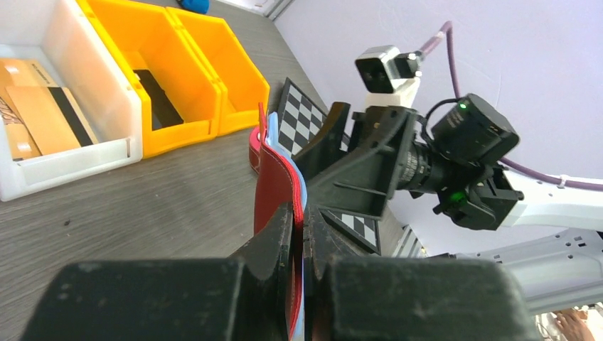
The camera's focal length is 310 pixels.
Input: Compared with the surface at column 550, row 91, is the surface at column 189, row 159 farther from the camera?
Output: No.
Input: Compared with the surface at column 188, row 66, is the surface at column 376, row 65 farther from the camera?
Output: No.
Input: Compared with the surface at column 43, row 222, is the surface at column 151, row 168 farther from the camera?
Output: Yes.
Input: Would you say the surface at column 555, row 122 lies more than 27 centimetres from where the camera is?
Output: Yes.
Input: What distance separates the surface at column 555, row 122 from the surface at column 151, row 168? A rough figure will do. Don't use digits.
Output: Seventy-eight centimetres.
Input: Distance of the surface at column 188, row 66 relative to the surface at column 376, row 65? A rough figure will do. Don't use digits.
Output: Twenty-five centimetres.
